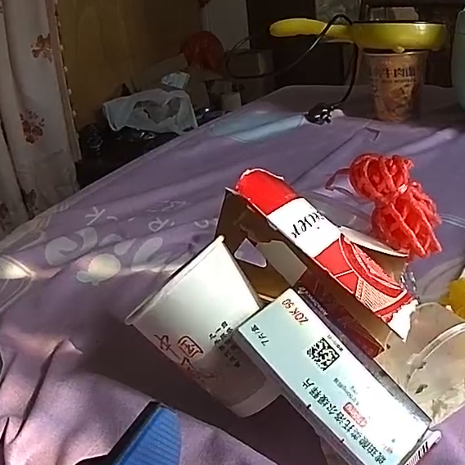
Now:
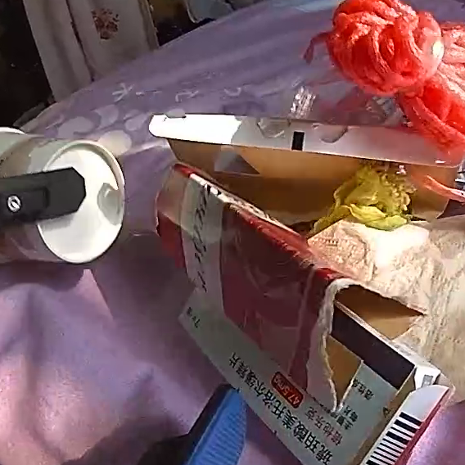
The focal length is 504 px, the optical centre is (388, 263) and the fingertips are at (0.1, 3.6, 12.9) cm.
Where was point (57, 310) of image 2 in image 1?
[130, 400]
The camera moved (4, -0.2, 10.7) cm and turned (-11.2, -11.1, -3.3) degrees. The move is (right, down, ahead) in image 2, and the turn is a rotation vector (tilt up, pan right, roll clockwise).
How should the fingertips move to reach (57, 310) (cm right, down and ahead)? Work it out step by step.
In image 1: (130, 400)
Lens distortion: too large to triangulate
Estimated depth: about 18.3 cm
Right of the camera: about -14.3 cm
Down from the camera: about 2.1 cm
Offset = (right, down, depth) - fingertips = (-14.3, 2.1, 18.3) - (0.1, 3.6, 12.9) = (-14.4, -1.5, 5.4) cm
Between the fingers? no
